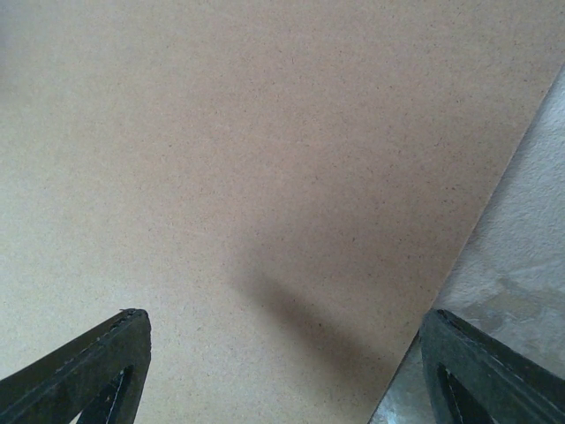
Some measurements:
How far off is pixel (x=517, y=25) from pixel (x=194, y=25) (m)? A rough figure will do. 0.12 meters
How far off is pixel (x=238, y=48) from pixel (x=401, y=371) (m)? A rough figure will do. 0.13 meters
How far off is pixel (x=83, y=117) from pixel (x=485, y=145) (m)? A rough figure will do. 0.19 meters
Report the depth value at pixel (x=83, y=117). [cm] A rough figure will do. 19 centimeters
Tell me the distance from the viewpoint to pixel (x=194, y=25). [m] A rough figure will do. 0.15 meters
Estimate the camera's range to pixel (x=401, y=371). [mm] 99 millimeters
